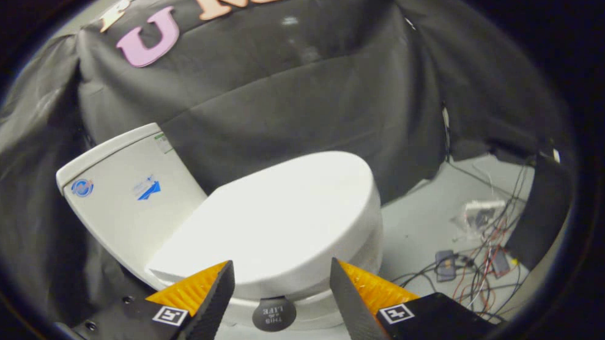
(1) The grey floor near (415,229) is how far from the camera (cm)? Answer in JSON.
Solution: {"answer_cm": 59.9}
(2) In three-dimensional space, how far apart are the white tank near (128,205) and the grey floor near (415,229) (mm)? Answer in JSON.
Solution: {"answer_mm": 851}
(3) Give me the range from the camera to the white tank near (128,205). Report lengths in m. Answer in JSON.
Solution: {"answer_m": 0.314}
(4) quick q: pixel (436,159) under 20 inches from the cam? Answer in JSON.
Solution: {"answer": false}
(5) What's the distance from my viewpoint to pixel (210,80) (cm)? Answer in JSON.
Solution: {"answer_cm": 58.9}
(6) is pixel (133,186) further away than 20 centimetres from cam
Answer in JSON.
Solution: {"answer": true}
